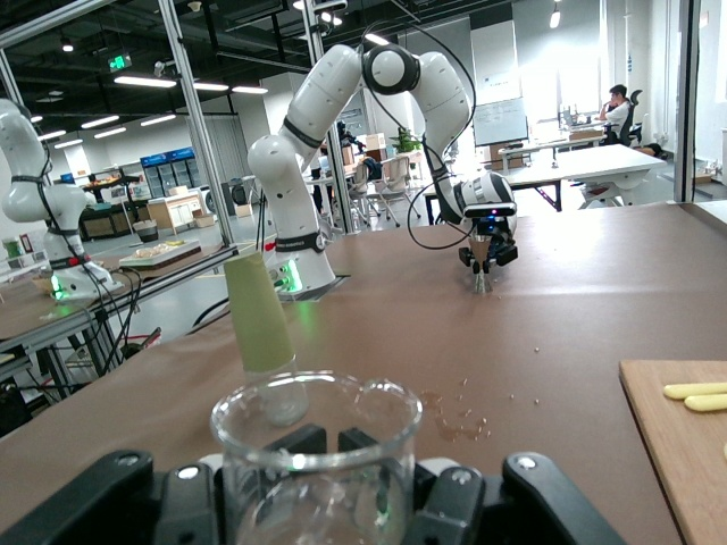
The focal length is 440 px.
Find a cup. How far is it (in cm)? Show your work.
Pixel: (326, 477)
Edges: (223, 458), (414, 458)
Apparent span = 414 - 223 = 191 px
Physical span ~ 4.8 cm
Depth = focal length * physical span / apparent span = 440 * 4.8 / 191 = 11.1 cm
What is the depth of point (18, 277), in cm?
188.0
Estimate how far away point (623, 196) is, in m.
2.461
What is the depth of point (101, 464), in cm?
10.0
